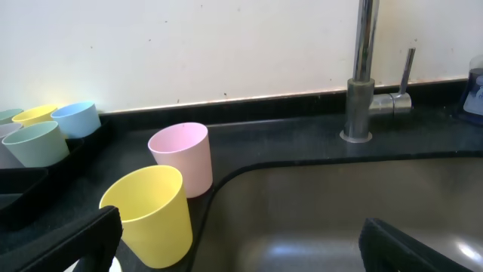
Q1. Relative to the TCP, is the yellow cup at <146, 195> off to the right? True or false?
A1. False.

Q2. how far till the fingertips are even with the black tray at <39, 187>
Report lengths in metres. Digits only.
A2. 0.202

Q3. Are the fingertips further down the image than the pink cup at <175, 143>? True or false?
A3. True.

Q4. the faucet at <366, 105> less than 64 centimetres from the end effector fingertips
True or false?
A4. True.

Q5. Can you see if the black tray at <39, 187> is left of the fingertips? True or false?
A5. True.

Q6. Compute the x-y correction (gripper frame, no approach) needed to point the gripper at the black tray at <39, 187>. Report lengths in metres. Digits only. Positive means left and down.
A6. (0.293, 0.153)

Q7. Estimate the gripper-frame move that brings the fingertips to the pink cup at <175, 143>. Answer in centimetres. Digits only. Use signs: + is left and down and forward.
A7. (9.5, 9.4, 22.9)

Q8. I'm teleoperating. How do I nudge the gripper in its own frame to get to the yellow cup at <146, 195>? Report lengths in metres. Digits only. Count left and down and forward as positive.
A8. (0.105, 0.106, 0.136)

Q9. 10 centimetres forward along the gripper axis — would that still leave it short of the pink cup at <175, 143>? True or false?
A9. True.

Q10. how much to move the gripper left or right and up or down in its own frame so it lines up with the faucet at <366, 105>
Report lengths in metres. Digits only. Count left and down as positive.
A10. (-0.184, 0.056)

